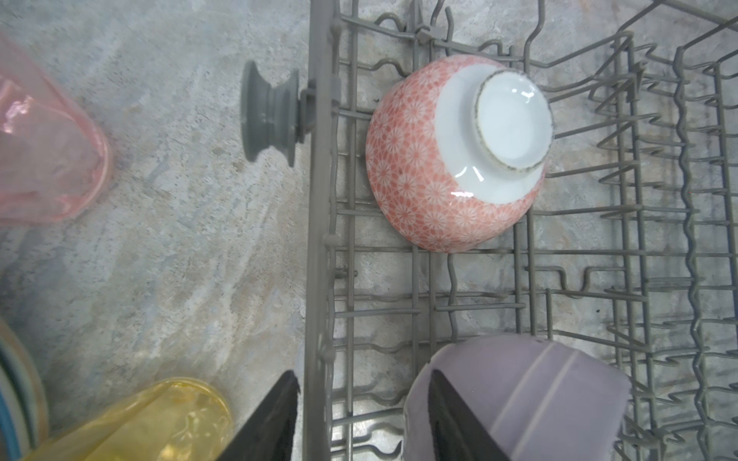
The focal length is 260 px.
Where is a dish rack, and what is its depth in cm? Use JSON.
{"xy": [644, 101], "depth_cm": 24.5}
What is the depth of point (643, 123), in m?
0.243
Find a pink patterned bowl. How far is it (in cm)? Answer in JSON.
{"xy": [459, 135], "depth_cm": 12.4}
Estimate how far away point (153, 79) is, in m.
0.147
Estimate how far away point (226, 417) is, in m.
0.142
